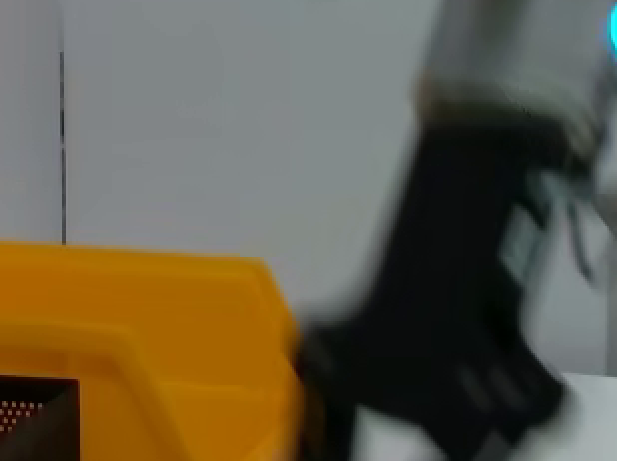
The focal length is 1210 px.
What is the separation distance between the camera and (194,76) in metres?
0.870

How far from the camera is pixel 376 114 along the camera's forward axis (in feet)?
2.757

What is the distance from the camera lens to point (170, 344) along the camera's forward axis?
1.845 ft

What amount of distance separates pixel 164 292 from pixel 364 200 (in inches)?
12.40

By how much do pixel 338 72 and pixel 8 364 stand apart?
44.4 centimetres

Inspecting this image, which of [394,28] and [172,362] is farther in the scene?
[394,28]

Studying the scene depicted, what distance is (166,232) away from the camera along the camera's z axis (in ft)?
2.936

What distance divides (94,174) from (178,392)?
1.215ft

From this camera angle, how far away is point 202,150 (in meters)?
0.877

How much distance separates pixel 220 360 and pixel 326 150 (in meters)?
0.323

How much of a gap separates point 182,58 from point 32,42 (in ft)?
0.347

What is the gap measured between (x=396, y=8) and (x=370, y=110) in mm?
72

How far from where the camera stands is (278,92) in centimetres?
85.6

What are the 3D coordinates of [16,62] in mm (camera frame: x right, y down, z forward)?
(-201, -116, 834)

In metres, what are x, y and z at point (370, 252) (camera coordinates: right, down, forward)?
(0.044, 0.015, 0.858)

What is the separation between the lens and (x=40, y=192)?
877mm

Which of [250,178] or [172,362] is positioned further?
[250,178]

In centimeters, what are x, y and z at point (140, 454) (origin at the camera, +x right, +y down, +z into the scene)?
(-6.0, 8.0, 44.0)

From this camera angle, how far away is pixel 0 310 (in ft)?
1.925

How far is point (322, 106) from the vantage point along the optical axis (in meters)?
0.849
